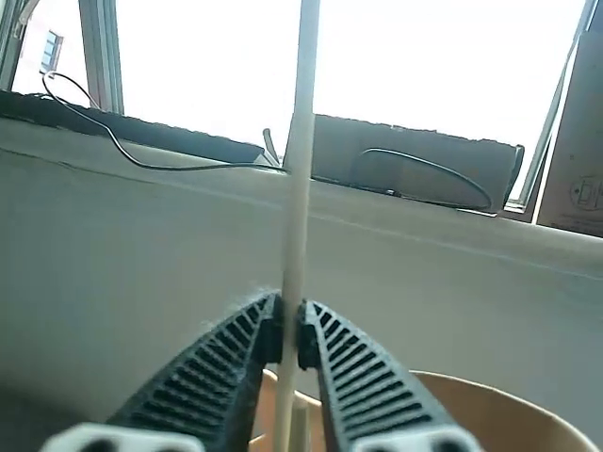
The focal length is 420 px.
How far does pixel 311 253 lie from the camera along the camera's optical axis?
369 mm

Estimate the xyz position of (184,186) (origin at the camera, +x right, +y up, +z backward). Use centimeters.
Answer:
(-11.2, 3.5, -37.3)

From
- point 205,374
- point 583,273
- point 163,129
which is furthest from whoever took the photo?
point 163,129

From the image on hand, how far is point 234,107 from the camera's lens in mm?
786

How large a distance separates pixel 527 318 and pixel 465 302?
0.151ft

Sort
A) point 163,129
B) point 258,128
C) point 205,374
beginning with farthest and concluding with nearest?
1. point 258,128
2. point 163,129
3. point 205,374

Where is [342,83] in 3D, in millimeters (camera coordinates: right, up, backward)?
(51, 242, -718)

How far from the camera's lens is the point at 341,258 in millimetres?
363

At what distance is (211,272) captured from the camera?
0.39 metres

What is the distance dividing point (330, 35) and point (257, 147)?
40.8cm

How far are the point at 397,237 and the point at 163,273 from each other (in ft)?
0.72

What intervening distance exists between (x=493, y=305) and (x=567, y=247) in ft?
0.23

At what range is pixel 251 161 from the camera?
1.230 ft

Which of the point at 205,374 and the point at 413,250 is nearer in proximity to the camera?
the point at 205,374

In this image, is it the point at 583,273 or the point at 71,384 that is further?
the point at 71,384

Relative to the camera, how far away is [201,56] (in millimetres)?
764

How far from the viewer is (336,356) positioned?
3.98 inches

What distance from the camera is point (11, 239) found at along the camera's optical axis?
0.44 meters

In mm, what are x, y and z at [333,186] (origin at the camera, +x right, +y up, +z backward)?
(17, 32, -344)

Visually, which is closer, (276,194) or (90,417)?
(276,194)

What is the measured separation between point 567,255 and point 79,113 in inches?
16.51

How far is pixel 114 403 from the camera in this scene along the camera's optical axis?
0.41 m

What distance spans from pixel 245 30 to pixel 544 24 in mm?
463
